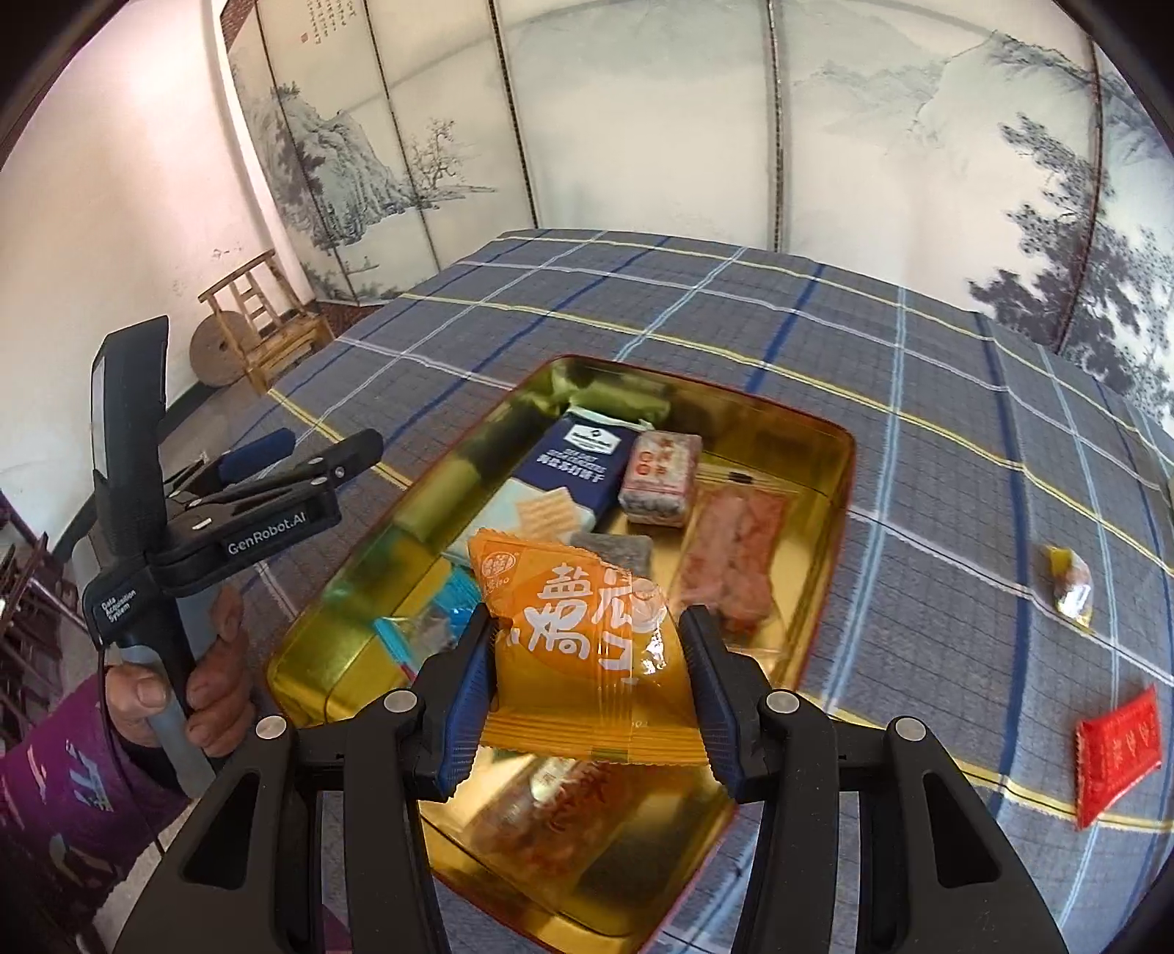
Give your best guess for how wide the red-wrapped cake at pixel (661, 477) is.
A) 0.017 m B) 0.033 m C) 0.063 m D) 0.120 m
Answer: B
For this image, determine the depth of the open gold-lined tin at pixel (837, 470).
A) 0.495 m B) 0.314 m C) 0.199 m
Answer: C
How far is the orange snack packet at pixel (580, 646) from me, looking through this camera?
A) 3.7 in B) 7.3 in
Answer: A
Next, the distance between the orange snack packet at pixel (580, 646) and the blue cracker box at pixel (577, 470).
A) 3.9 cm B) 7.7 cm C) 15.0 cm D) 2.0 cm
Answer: C
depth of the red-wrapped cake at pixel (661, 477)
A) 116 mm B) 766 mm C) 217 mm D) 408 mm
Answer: C
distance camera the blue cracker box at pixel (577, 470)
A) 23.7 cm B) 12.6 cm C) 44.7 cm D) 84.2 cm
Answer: A
